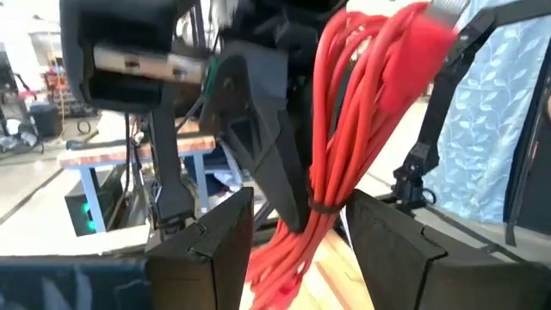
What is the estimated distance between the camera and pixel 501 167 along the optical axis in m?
1.91

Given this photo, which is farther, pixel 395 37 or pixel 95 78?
pixel 95 78

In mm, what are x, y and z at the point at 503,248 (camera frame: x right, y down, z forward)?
(1462, 589, 1786)

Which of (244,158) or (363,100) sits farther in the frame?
(244,158)

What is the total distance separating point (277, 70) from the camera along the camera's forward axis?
0.13 metres

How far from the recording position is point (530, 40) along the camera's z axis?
1.66 meters

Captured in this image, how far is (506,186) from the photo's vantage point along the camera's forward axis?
1907 mm

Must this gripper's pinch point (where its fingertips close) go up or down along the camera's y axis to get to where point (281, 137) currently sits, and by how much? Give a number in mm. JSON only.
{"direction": "up", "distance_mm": 28}

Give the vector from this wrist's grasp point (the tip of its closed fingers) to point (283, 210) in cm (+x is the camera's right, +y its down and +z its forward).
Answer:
(-0.7, 0.5, 1.5)

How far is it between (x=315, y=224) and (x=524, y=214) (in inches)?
96.78

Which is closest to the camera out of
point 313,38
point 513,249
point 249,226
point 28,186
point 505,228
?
point 249,226

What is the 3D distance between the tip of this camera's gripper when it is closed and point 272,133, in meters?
0.03

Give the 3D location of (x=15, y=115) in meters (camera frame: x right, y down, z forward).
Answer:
(-4.298, -0.684, 4.535)

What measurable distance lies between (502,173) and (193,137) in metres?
2.08

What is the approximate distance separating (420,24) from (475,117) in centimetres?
235.7

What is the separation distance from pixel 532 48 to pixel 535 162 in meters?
0.70

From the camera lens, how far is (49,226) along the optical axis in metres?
2.39

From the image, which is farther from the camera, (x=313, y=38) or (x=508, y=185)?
(x=508, y=185)

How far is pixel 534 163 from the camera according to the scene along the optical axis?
5.795 feet

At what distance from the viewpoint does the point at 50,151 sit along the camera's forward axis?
15.119ft

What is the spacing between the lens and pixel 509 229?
6.284ft

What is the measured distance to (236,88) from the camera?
0.435 ft

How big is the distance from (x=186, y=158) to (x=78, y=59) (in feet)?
5.29

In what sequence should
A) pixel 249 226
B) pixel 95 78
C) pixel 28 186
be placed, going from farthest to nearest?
pixel 28 186 > pixel 95 78 > pixel 249 226

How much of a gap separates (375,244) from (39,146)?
628.3 cm

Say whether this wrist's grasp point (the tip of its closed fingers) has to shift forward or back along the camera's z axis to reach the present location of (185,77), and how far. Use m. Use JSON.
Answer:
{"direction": "forward", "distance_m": 0.027}

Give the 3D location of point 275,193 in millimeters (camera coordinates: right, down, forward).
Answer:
(-1, 16, 127)
